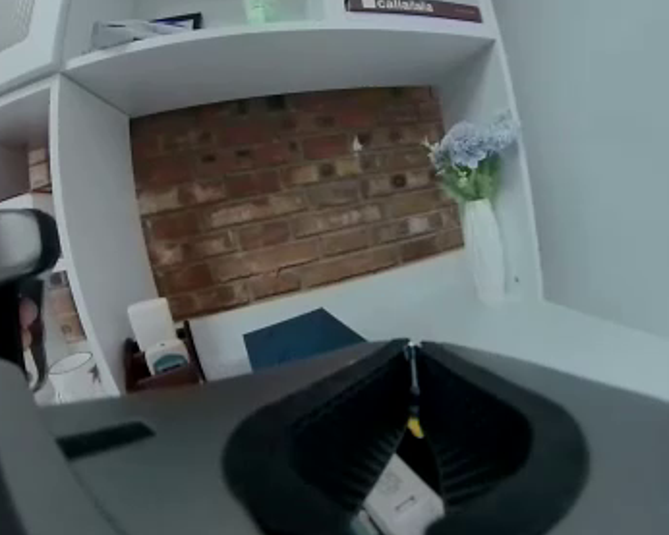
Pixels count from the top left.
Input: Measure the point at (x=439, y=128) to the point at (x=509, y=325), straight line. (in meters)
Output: 0.528 m
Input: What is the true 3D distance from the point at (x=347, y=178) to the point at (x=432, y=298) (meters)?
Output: 0.342 m
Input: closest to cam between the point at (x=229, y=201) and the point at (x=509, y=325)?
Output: the point at (x=509, y=325)
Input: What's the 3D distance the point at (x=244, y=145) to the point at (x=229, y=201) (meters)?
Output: 0.128 m
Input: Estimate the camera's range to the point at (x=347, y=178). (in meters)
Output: 0.671 m
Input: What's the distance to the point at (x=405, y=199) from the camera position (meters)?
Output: 0.699 m
